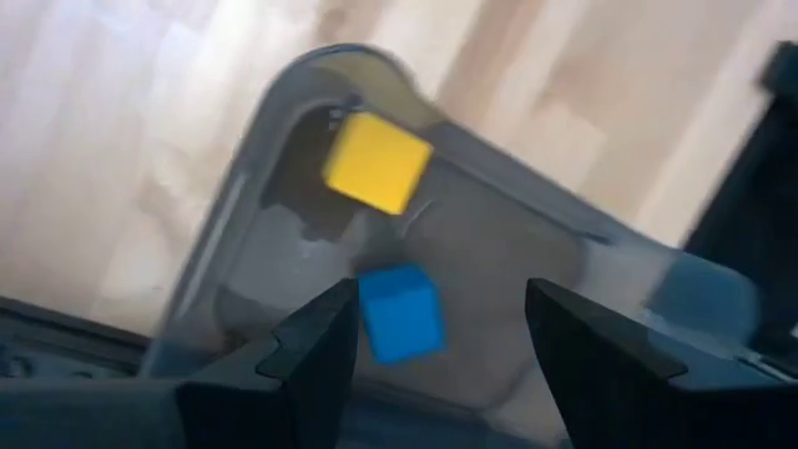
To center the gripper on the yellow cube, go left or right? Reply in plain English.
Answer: Going by the photo, left.
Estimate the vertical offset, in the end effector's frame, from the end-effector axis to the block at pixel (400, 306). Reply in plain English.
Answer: It's 3.3 cm down.
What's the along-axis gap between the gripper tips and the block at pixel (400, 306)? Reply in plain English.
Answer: Approx. 5.1 cm.
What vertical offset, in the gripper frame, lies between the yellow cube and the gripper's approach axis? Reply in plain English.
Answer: Jog 2.8 cm up.
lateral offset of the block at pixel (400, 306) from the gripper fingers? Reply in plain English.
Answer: I'd say 1.1 cm left.
